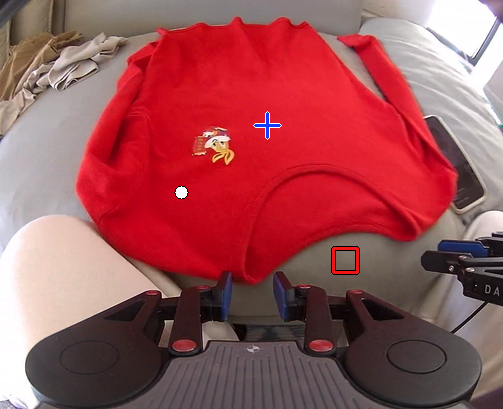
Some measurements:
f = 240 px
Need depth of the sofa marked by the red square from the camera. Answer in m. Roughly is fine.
Approx. 0.18 m.
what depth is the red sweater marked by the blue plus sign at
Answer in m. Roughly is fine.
Approx. 0.24 m.
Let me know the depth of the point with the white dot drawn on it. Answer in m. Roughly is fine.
Approx. 0.19 m.
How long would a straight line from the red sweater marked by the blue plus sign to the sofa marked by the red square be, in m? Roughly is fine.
Approx. 0.16 m.
